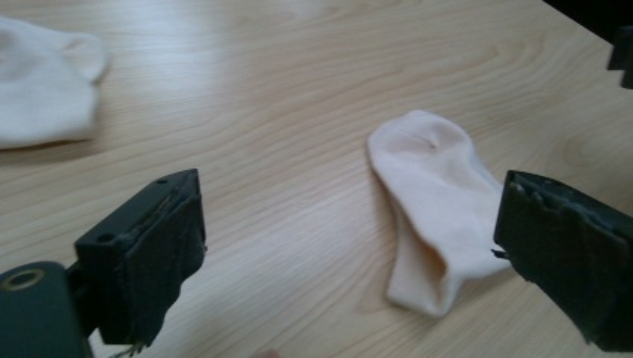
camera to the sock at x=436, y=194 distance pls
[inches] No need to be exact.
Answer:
7 inches
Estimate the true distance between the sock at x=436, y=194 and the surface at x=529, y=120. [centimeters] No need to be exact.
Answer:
14 centimeters
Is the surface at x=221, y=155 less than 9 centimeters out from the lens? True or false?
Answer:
false
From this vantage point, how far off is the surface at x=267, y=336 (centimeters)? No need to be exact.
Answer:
13 centimeters
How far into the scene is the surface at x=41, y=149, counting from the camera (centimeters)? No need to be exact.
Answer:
15 centimeters
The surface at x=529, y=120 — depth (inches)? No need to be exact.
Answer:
10 inches
